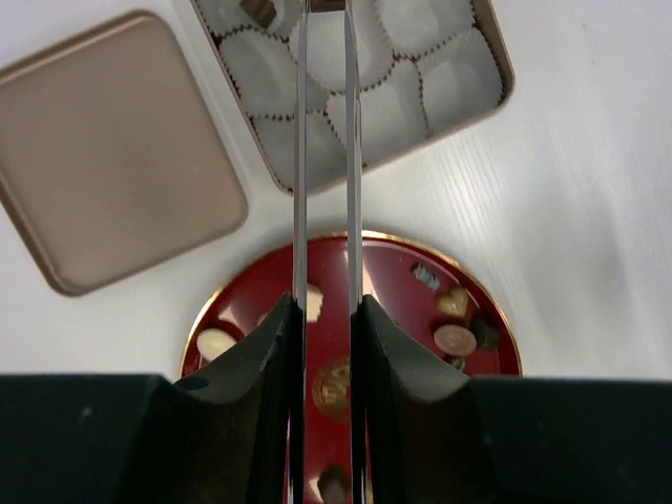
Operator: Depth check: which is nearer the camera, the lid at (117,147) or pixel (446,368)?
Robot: pixel (446,368)
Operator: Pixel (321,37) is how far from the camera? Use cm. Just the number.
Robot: 31.6
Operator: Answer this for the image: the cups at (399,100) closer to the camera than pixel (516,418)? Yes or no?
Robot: no
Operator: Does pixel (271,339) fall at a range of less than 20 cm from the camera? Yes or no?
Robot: yes
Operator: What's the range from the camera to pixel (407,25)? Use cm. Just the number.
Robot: 31.4
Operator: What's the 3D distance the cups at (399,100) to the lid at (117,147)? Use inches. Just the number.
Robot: 9.2
